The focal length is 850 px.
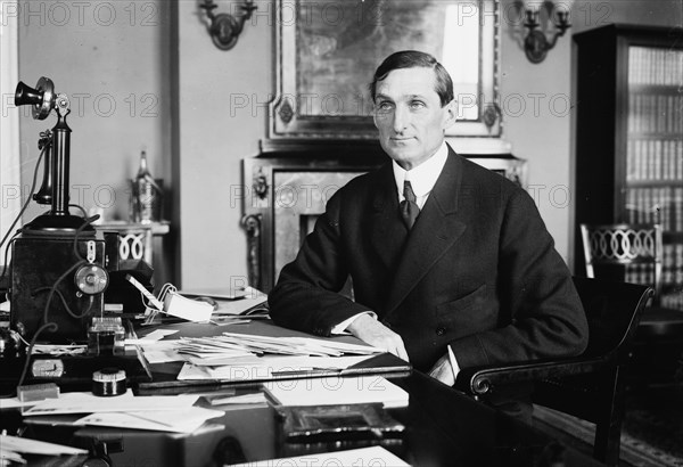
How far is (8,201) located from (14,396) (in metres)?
3.21

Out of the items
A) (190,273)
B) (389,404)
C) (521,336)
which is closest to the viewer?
(389,404)

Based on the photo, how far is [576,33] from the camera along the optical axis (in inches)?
234

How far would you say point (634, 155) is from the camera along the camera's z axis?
18.7ft

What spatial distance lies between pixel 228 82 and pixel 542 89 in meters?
2.12

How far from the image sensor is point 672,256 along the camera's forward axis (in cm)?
591

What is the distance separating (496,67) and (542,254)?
369 centimetres

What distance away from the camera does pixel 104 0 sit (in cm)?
530

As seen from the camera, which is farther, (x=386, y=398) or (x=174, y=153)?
(x=174, y=153)

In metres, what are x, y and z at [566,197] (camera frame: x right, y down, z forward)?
(1.57, -0.25, 5.91)

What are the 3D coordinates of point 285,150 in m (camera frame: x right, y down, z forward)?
(-0.34, -0.50, 5.17)

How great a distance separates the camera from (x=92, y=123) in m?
5.32

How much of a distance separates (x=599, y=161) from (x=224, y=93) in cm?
256

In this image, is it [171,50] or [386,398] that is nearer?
[386,398]

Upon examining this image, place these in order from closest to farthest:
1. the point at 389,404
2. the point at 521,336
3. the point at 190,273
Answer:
1. the point at 389,404
2. the point at 521,336
3. the point at 190,273

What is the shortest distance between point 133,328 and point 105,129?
3.58 metres

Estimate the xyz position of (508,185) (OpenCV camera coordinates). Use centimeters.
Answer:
(43, -13, 221)

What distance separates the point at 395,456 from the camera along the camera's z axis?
1.09m

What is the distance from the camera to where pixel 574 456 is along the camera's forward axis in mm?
1067

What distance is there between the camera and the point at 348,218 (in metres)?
2.36

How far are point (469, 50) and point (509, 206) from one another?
356cm

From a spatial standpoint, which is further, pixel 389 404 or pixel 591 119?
pixel 591 119

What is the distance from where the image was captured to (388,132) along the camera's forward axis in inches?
89.0
